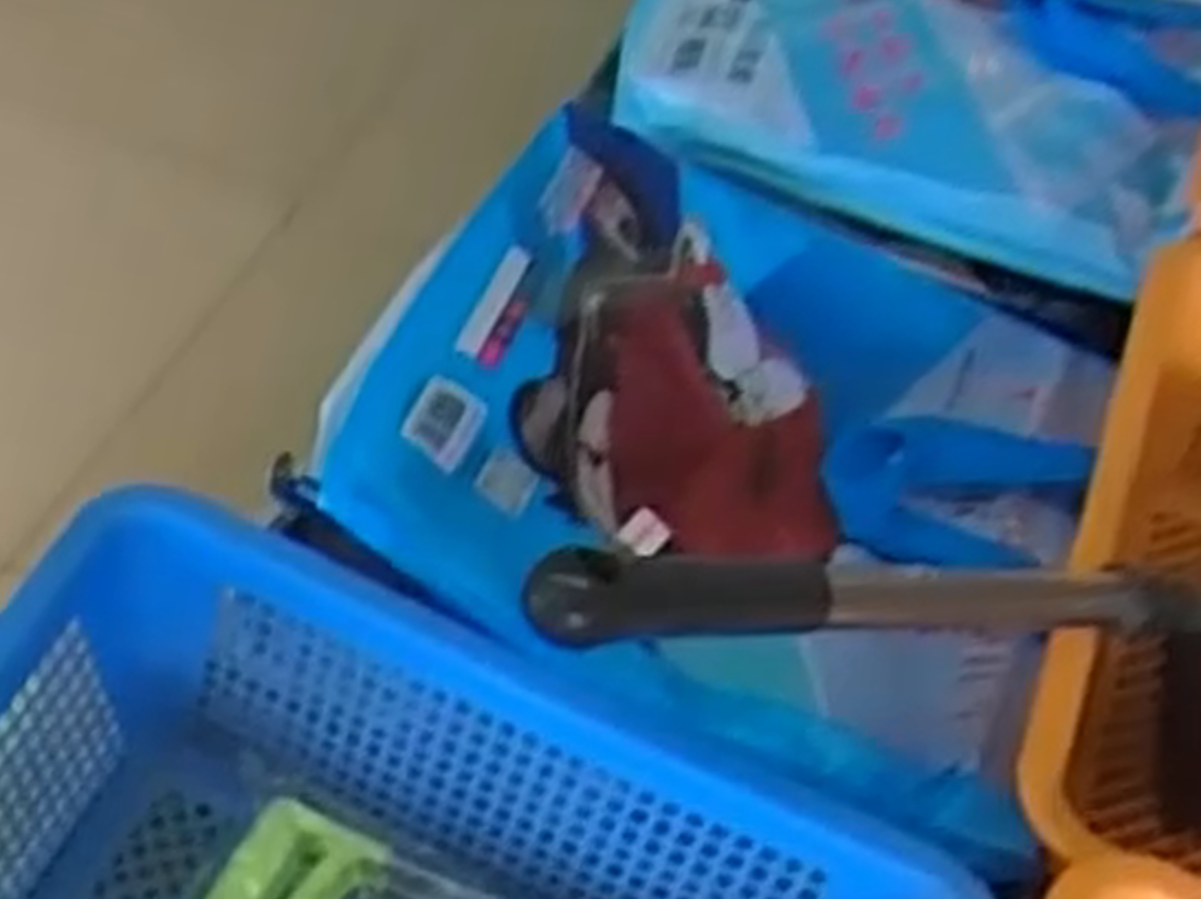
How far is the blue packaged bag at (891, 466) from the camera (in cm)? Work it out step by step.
Opposite edges: (299, 490), (1036, 853)
True span: about 38.8 cm
Span in pixels = sqrt((1036 - 299)^2 + (853 - 490)^2) = 822 px
Focal length: about 1740 px
Distance = focal length * true span / span in pixels = 1740 * 38.8 / 822 = 82.1 cm
